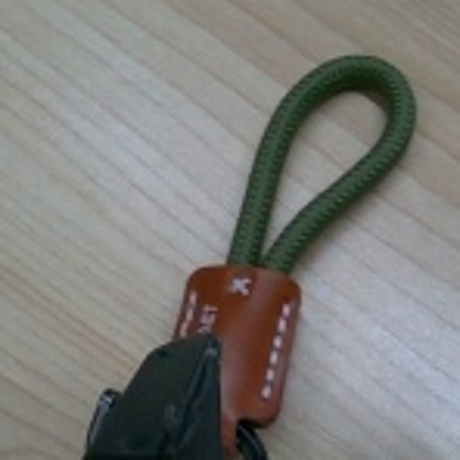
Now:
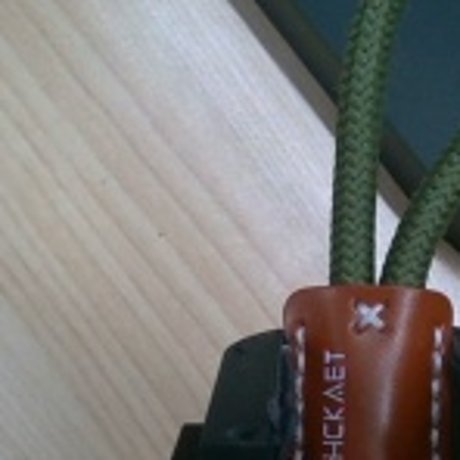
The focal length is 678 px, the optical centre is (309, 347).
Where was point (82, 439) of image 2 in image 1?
[67, 223]
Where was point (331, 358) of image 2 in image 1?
moved
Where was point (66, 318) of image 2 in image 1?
[23, 89]
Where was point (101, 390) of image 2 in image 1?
[81, 159]
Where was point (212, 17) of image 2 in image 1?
out of view
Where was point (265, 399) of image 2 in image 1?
on the gripper
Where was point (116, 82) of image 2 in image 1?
out of view
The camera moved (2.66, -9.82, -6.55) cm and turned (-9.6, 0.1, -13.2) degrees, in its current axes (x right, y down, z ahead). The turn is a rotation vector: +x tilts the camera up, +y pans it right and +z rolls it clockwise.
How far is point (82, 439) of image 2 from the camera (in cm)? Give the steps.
Match in image 1: (67, 223)
Lens distortion: small
Corrected for the turn = (67, 223) rotated by (9.6, -0.1, 13.2) degrees = (103, 45)
Parallax in y = 45 − 439 = -394 px
Pixels from centre = 45 − 347 = -302 px
Depth = (focal length × move down − pixels from centre × move ahead) ÷ parallax = (678 × (-9.82) − (-302) × (-6.55)) ÷ (-394) = (-6657.96 − 1978.1) ÷ (-394) = -8636.06 ÷ (-394) = 21.9 cm
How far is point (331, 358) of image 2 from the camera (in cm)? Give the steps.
Match in image 1: it moved, so can't triangulate
Depth ≈ 9.1 cm
